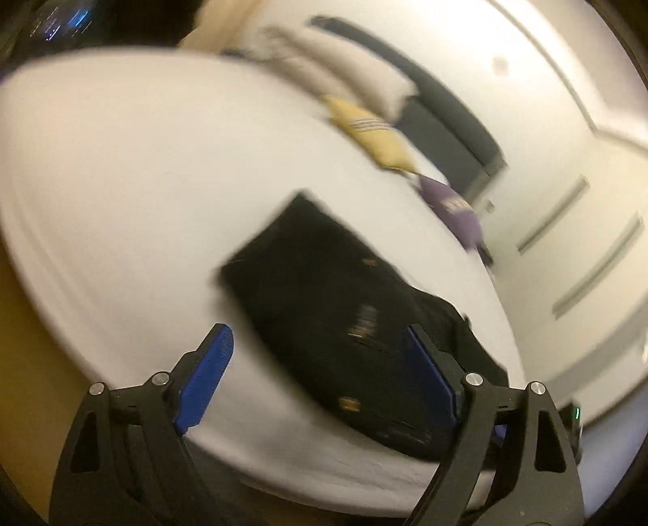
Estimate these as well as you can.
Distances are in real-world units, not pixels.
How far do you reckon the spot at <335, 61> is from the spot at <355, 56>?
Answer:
about 13.4 cm
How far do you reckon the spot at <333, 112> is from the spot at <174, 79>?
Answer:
about 66.8 cm
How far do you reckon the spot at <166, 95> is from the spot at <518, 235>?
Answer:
about 259.3 cm
